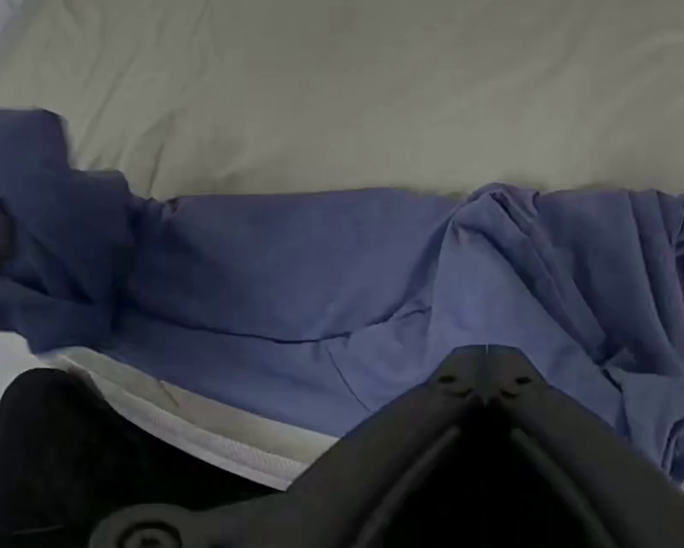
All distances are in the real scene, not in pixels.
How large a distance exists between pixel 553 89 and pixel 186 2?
0.454m

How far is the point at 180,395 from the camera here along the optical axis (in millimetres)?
363

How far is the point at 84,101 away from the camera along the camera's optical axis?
0.540 metres

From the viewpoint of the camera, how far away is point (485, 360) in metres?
0.101

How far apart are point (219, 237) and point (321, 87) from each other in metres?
0.141

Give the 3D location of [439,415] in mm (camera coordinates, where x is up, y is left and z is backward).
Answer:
(-25, -15, -82)

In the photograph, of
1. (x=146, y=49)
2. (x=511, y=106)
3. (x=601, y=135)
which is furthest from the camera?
(x=146, y=49)

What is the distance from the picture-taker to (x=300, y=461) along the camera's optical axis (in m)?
0.304

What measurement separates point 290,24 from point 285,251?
9.21 inches

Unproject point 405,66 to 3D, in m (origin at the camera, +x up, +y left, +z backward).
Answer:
(0.152, -0.043, -0.334)

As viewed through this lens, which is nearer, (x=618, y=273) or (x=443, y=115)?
(x=618, y=273)

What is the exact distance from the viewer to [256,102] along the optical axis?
0.392m

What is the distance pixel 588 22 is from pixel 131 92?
0.468 meters

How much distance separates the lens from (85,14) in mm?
659

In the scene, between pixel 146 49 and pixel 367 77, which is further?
pixel 146 49

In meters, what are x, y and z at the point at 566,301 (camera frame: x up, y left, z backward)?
(-0.016, -0.099, -0.204)

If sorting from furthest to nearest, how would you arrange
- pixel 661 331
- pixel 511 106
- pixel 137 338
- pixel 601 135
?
1. pixel 137 338
2. pixel 511 106
3. pixel 601 135
4. pixel 661 331

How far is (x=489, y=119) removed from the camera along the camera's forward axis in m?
0.291

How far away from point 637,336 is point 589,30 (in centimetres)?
22.1

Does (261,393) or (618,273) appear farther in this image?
(261,393)

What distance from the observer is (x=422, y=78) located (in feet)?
1.063

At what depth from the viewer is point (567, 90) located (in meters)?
0.269

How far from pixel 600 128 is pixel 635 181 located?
0.141 feet
